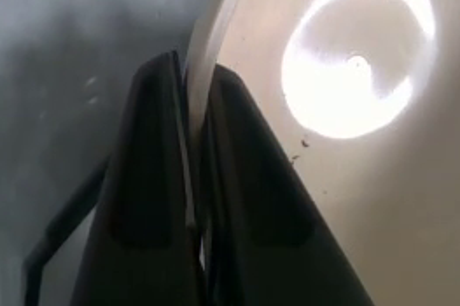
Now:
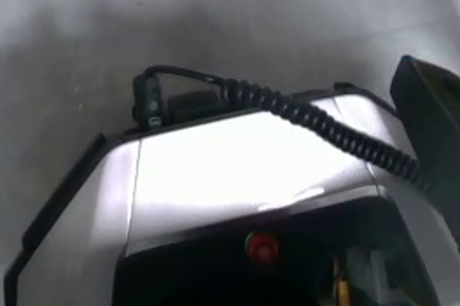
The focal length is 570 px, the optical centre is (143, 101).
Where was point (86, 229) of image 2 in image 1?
hidden
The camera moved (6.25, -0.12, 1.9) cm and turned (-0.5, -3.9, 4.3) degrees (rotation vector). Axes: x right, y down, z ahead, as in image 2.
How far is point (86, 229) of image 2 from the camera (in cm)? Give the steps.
Same point in image 1: hidden, so can't triangulate
Depth by eye ≈ 46.2 cm
